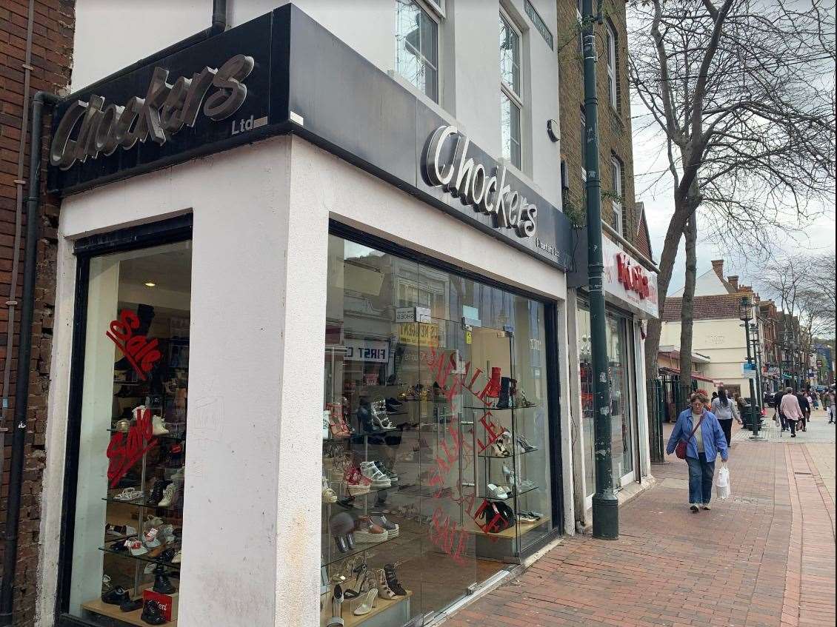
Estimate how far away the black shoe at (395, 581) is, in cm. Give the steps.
Edges: (386, 564), (399, 595)
Physical size across the view ≈ 27.8 cm
Size in pixels = √((399 − 386)² + (595 − 564)²) = 34 px
Focal length ≈ 600 px
Depth = focal length × physical size / size in pixels = 600 × 27.8 / 34 = 490.6 cm
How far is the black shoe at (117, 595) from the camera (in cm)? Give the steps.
Edges: (101, 596), (129, 596)
Physical size across the view ≈ 20.8 cm
Size in pixels = 129 − 101 = 28 px
Depth = focal length × physical size / size in pixels = 600 × 20.8 / 28 = 445.7 cm
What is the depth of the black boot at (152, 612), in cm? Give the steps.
Edges: (141, 618), (167, 618)
Physical size across the view ≈ 18.5 cm
Size in pixels = 167 − 141 = 26 px
Depth = focal length × physical size / size in pixels = 600 × 18.5 / 26 = 426.9 cm
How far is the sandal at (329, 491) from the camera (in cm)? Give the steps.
Edges: (325, 476), (326, 503)
Physical size across the view ≈ 19.9 cm
Size in pixels = √((326 − 325)² + (503 − 476)²) = 27 px
Depth = focal length × physical size / size in pixels = 600 × 19.9 / 27 = 442.2 cm
